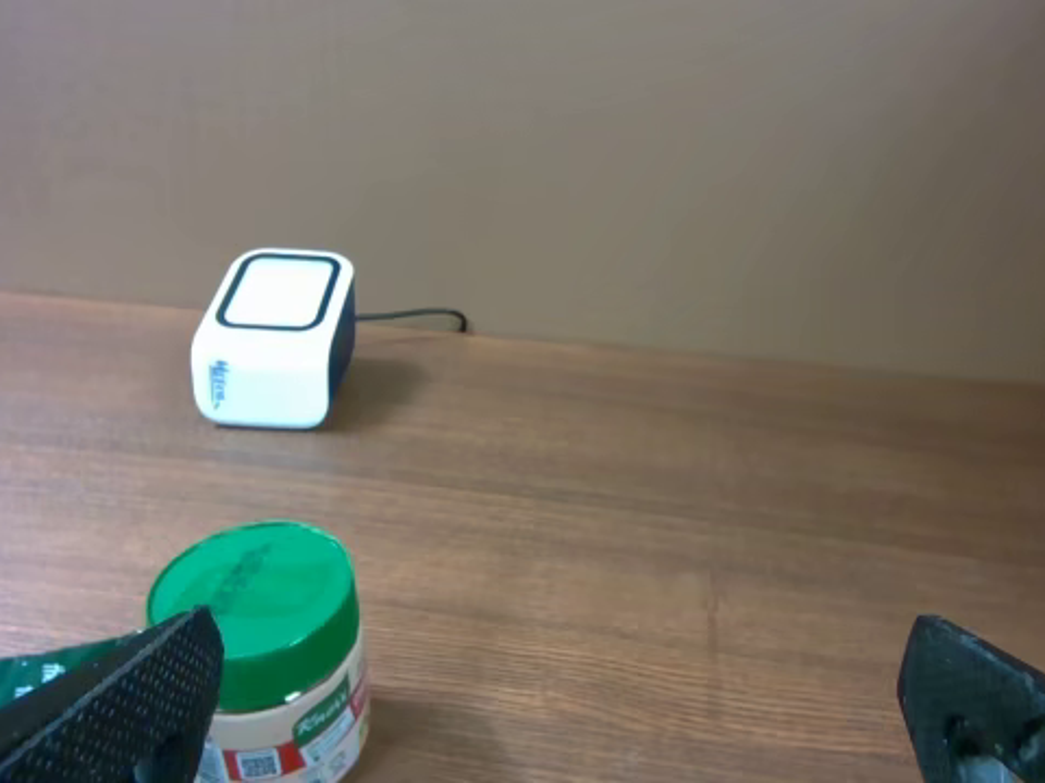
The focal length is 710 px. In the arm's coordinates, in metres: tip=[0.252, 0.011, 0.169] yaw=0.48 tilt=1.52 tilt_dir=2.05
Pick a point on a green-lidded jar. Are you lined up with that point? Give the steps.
Green-lidded jar: pixel (266, 573)
Going straight down, the gripper lands: below the picture
Error right in the picture ≈ -0.092 m
Error up in the picture ≈ 0.111 m
Picture right, in the arm's axes = (cos(yaw), sin(yaw)) = (cos(0.48), sin(0.48)) = (0.887, 0.462)
Picture up, in the arm's axes = (-sin(yaw), cos(yaw)) = (-0.462, 0.887)
Move = error right × picture right + error up × picture up = -0.092 × (0.887, 0.462) + 0.111 × (-0.462, 0.887) = (-0.133, 0.056) m
New position = tip + move = (0.252, 0.011) + (-0.133, 0.056) = (0.119, 0.067) m
Length of the move = √((-0.133)² + 0.056²) = 0.144 m
Lined up (within 0.02 m)? 0.144 ≥ 0.02, so no
